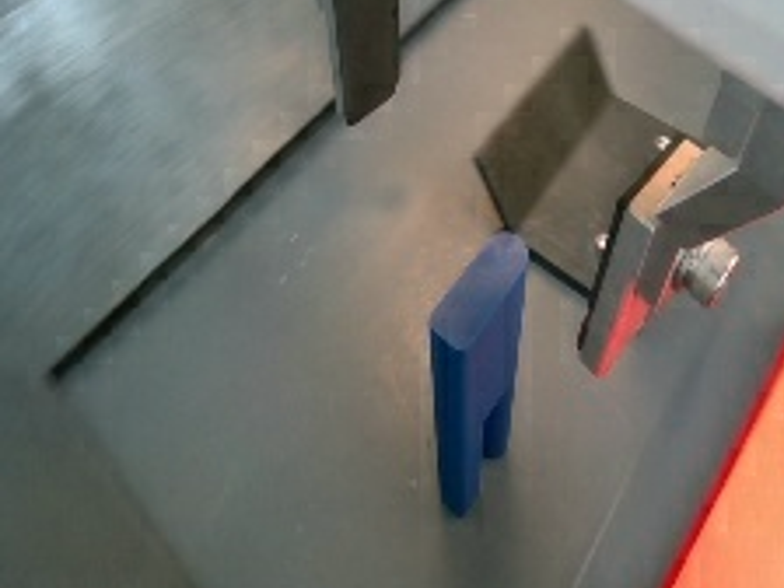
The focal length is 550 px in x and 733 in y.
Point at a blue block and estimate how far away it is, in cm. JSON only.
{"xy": [474, 334], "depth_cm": 16.5}
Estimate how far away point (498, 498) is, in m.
0.246
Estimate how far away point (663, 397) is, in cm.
26.5
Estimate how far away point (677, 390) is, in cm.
26.7
